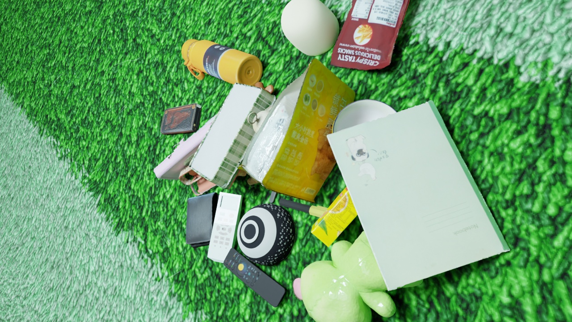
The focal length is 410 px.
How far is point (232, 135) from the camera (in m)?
0.783
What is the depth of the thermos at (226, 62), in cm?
96.4
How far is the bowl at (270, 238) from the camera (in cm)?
78.8
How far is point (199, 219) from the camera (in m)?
0.903
